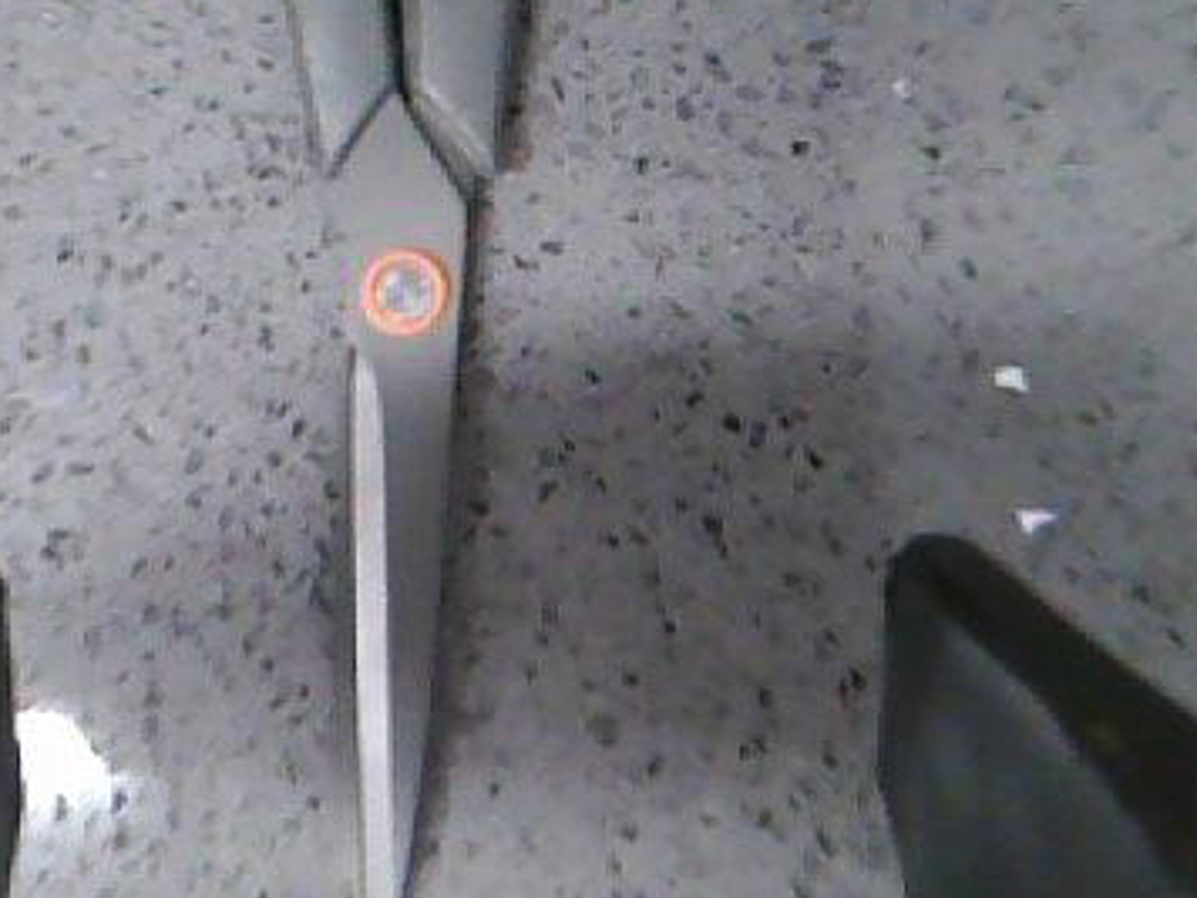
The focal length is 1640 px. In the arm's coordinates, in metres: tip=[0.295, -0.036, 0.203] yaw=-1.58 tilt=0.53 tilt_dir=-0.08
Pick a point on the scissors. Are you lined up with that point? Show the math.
Scissors: pixel (408, 5)
Spot straight below the gripper: (432, 599)
Gap right in the picture ≈ -0.002 m
Gap up in the picture ≈ 0.072 m
Picture right, in the arm's axes = (cos(yaw), sin(yaw)) = (cos(-1.58), sin(-1.58)) = (-0.009, -1.000)
Picture up, in the arm's axes = (-sin(yaw), cos(yaw)) = (1.000, -0.009)
Move = gap right × picture right + gap up × picture up = -0.002 × (-0.009, -1.000) + 0.072 × (1.000, -0.009) = (0.072, 0.001) m
Target = tip + move = (0.295, -0.036) + (0.072, 0.001) = (0.367, -0.035) m
Length of the move = √(0.072² + 0.001²) = 0.072 m
Lined up (within 0.02 m)? 0.072 ≥ 0.02, so no
